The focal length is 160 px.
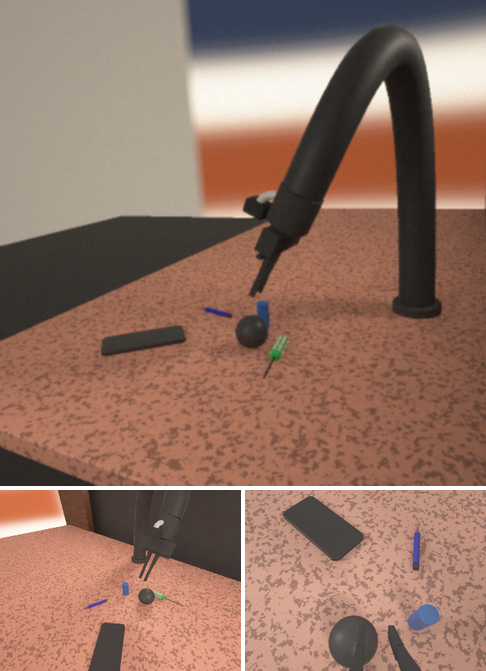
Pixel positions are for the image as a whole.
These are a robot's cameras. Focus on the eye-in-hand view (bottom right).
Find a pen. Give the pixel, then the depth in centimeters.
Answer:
[416, 550], 26.4 centimeters

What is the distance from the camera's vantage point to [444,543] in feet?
0.927

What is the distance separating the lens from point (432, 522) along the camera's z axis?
0.302 metres

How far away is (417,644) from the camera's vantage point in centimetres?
21.3

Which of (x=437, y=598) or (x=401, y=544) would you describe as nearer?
(x=437, y=598)

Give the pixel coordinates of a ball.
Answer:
(348, 640)

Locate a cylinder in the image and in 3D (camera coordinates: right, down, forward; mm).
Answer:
(423,617), at (65, 41, 180)

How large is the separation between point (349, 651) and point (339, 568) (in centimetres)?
13.6

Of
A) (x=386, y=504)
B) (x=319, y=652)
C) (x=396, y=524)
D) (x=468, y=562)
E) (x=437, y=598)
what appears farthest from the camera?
(x=386, y=504)

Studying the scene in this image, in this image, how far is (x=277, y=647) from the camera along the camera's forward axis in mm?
209

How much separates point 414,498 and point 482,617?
0.821 feet

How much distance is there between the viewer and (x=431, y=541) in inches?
11.18

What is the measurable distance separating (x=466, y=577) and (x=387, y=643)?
16.2cm

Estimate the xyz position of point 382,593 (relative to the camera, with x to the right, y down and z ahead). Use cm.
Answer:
(2.5, 1.9, 24.2)

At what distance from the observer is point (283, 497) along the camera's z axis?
0.325 metres

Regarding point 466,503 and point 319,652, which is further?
point 466,503

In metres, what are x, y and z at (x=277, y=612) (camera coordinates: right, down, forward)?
(-0.123, 0.044, 0.228)

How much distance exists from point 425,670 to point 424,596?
0.098m

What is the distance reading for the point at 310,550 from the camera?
27.3 cm

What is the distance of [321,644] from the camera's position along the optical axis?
0.211m

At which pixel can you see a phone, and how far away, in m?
(323, 527), 0.283 m
